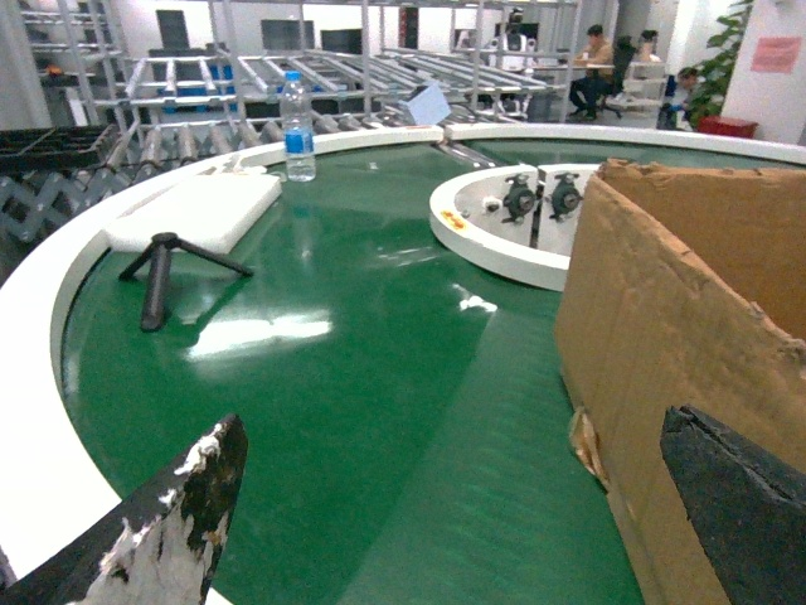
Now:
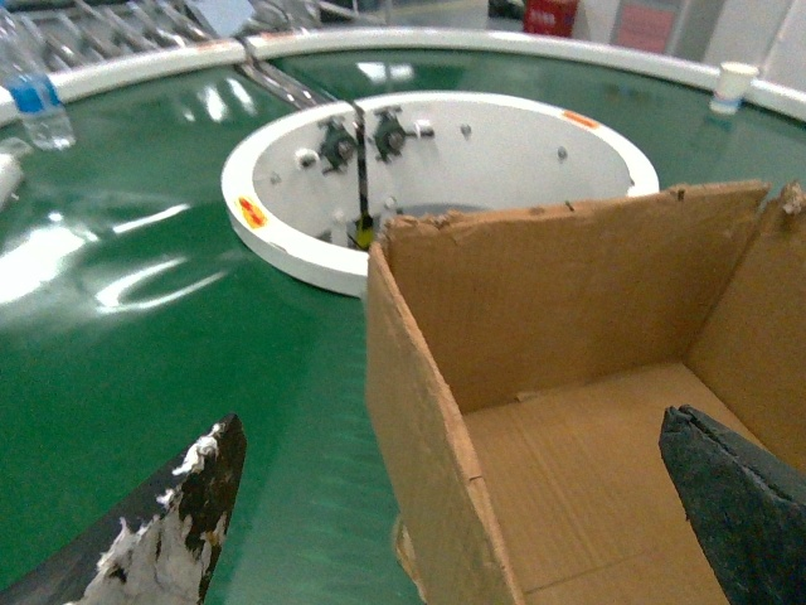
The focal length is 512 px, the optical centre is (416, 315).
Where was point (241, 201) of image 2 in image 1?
[445, 212]
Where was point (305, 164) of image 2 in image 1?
[490, 209]
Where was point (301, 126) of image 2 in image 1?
[491, 177]
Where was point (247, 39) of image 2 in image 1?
[446, 126]
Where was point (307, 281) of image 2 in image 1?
[495, 271]
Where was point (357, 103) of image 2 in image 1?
[539, 167]
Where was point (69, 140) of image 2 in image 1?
[312, 177]
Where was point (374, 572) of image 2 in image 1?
[552, 455]
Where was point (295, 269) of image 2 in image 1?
[487, 260]
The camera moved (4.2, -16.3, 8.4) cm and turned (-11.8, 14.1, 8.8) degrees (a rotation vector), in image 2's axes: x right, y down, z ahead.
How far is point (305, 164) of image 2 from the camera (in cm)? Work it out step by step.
Same point in image 1: (490, 209)
Lens distortion: small
Without the rotation = (490, 209) rotated by (11.8, -14.1, -8.8) degrees = (337, 92)
Disparity in y = 92 - 164 = -72 px
Pixels from centre = 92 - 315 = -223 px
Depth = (focal length * move down - pixels from centre * move ahead) / disparity = (512 * (-16.3) - (-223) * 8.4) / (-72) = (-8345.6 - (-1873.2)) / (-72) = -6472.4 / (-72) = 89.9 cm
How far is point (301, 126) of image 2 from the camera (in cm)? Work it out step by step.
Same point in image 1: (491, 177)
Lens distortion: small
Without the rotation = (491, 177) rotated by (11.8, -14.1, -8.8) degrees = (333, 55)
Disparity in y = 55 - 126 = -71 px
Pixels from centre = 55 - 315 = -260 px
Depth = (focal length * move down - pixels from centre * move ahead) / disparity = (512 * (-16.3) - (-260) * 8.4) / (-71) = (-8345.6 - (-2184)) / (-71) = -6161.6 / (-71) = 86.8 cm
